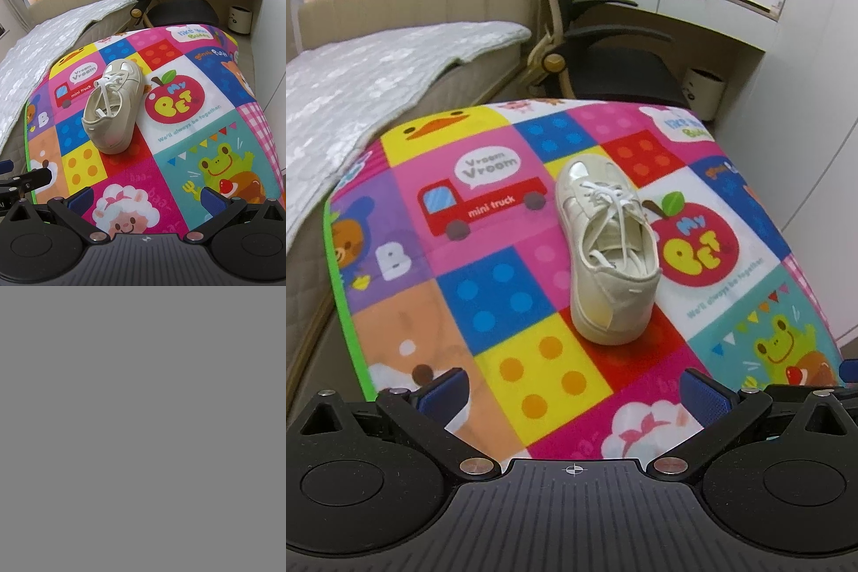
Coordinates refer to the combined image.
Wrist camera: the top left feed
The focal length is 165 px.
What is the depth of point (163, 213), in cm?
27.1
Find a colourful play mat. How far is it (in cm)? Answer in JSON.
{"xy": [189, 131], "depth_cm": 31.0}
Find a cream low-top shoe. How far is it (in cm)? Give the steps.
Position in the image: (112, 108)
Edge pixels: (87, 99), (138, 112)
Span in the image = √((138 - 87)² + (112 - 99)²) = 53 px
Real span ≈ 10.2 cm
Depth = focal length · real span / span in the image = 165 · 10.2 / 53 = 31.8 cm
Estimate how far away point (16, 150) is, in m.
0.544
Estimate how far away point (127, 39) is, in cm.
44.5
